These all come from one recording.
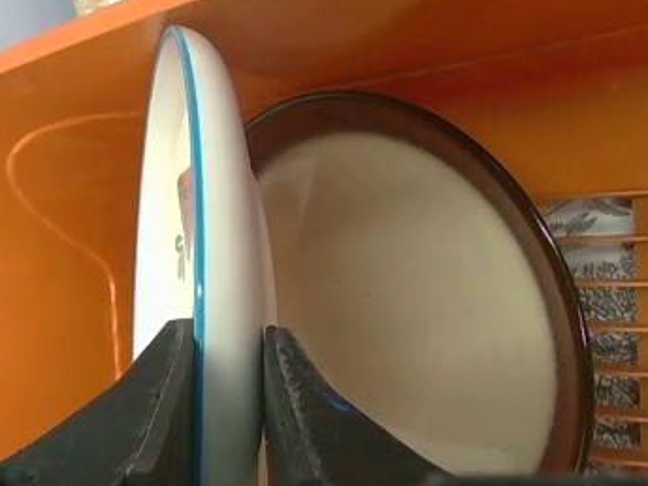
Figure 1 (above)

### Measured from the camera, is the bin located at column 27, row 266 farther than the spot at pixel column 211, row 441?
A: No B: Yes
B

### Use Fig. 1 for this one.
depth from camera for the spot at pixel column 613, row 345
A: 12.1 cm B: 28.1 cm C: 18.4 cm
B

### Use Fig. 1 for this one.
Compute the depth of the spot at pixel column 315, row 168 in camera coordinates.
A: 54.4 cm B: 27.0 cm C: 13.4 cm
B

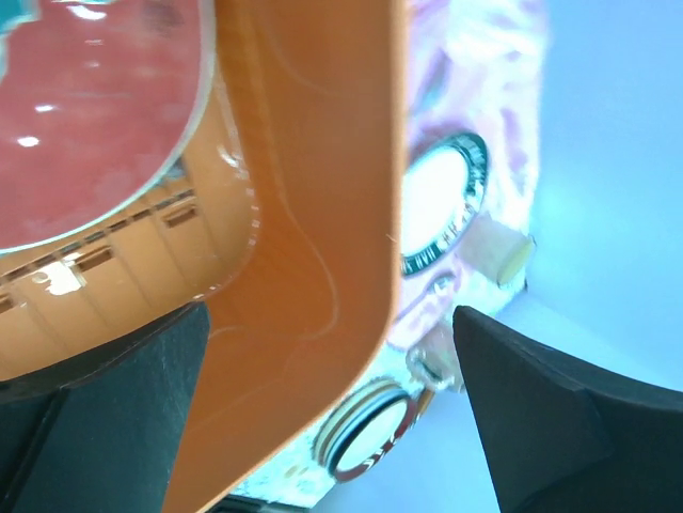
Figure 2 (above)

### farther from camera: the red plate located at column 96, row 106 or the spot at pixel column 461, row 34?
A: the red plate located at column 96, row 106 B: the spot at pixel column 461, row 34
B

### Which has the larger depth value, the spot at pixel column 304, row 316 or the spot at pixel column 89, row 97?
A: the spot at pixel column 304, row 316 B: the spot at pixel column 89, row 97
A

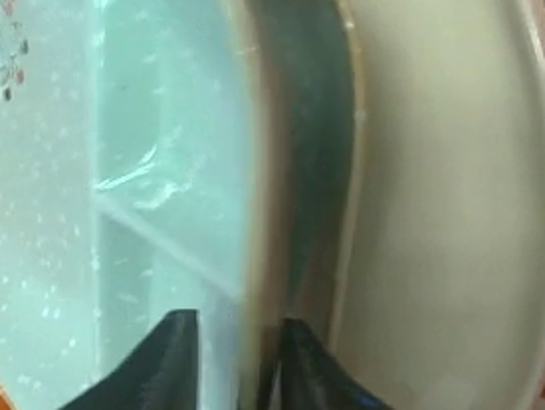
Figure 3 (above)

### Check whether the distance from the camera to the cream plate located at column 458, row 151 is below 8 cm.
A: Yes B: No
B

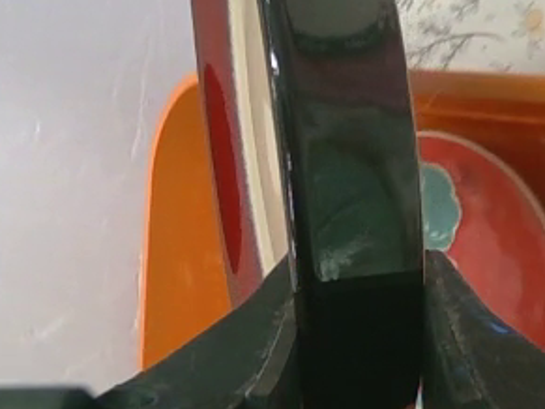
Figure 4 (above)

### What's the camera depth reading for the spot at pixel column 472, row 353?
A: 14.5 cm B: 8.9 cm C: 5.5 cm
B

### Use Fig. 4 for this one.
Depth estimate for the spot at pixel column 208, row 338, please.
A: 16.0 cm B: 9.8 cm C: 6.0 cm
B

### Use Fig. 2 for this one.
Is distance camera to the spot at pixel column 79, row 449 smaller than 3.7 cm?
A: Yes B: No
B

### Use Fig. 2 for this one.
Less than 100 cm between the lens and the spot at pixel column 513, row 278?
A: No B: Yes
B

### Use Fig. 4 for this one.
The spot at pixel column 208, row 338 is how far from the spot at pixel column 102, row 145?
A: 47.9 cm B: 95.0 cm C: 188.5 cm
A

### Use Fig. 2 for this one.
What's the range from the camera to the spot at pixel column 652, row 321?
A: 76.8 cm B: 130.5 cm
A

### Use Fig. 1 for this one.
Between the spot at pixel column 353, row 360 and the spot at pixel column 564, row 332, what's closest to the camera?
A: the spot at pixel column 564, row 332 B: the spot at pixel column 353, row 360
A

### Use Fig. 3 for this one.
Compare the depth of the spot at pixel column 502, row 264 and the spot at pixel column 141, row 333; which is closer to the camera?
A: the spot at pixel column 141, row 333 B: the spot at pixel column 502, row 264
B

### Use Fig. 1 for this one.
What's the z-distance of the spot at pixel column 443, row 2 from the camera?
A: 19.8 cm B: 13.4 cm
A

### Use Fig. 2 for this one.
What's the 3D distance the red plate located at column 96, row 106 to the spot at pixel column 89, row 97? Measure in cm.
0.6 cm

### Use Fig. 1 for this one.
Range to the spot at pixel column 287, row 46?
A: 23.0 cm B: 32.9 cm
A

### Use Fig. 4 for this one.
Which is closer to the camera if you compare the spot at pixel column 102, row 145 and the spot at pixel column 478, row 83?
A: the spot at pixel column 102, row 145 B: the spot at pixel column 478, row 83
B

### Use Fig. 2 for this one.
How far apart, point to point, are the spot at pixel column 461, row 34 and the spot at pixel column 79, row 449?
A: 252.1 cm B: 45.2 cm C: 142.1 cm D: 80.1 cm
B

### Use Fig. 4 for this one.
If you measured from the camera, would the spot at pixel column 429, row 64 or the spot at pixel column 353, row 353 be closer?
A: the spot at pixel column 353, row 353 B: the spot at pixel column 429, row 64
A

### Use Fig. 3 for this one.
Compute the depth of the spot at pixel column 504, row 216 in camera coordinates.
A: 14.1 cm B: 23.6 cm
A

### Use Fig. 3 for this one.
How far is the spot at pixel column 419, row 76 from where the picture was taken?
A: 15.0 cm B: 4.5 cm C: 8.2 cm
A

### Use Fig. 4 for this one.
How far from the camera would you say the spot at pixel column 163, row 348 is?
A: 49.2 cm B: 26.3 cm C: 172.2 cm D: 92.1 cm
A

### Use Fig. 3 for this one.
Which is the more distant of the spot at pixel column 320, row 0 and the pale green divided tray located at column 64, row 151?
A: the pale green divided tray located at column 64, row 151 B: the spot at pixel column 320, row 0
A

